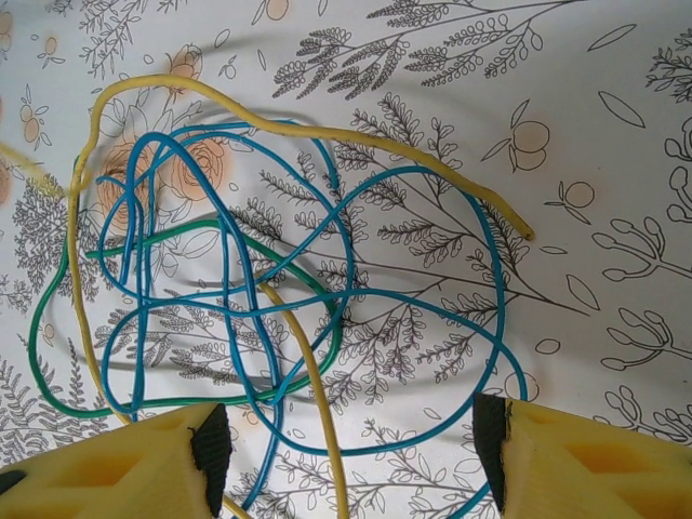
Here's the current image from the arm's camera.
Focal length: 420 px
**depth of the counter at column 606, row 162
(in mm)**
108 mm

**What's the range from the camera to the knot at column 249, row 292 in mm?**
141 mm

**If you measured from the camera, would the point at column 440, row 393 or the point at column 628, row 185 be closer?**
the point at column 628, row 185

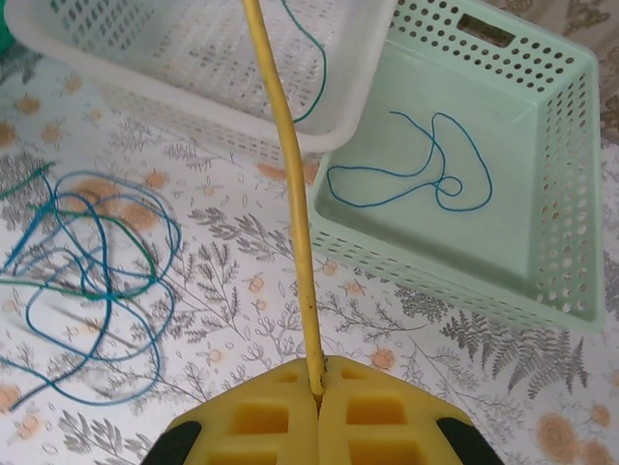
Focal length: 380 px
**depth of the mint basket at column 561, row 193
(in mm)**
389 mm

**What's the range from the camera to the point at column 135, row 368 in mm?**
288 mm

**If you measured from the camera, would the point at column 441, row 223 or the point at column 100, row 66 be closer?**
the point at column 100, row 66

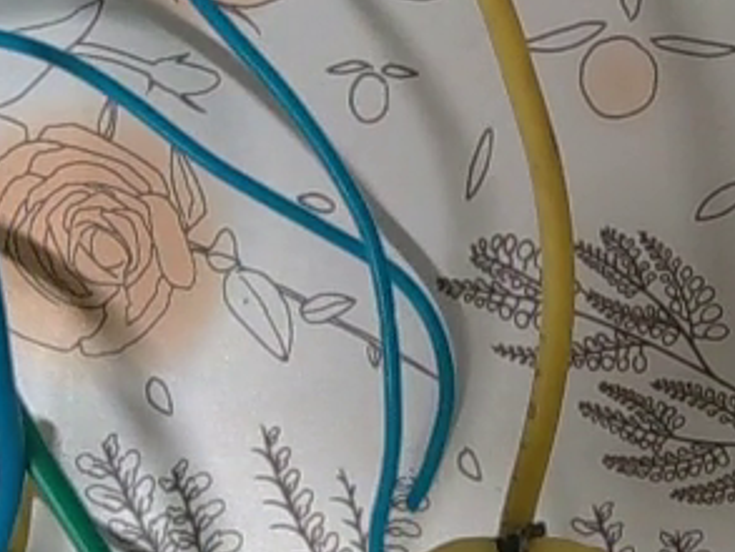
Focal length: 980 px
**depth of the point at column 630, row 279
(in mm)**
112 mm

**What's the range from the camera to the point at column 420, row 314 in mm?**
115 mm

